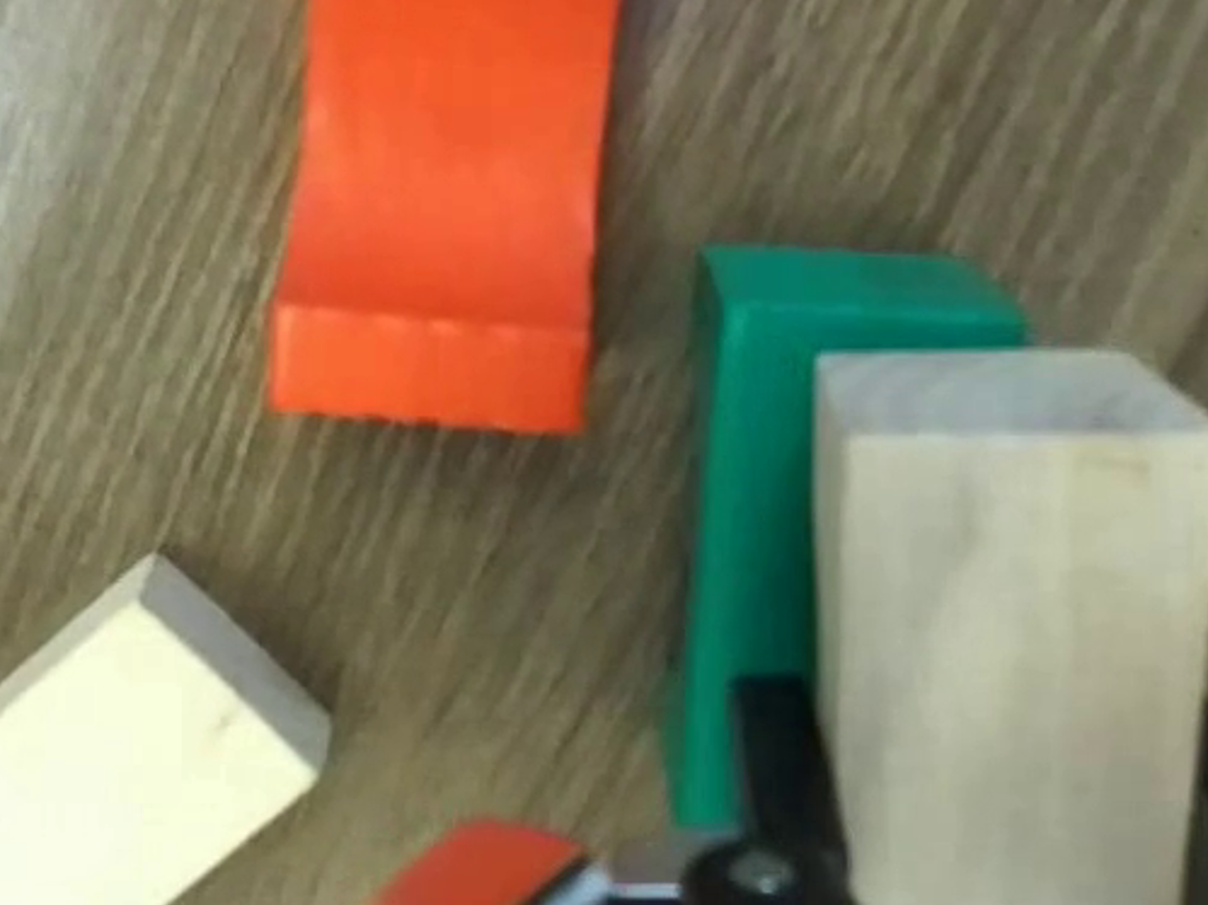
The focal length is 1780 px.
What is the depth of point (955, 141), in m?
0.191
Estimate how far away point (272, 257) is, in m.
0.190
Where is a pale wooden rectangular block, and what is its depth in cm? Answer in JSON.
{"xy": [1030, 642], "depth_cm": 14.8}
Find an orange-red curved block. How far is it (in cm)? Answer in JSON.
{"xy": [458, 81], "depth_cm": 17.3}
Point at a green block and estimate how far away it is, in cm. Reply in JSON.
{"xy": [751, 521], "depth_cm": 17.5}
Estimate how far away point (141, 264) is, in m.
0.189
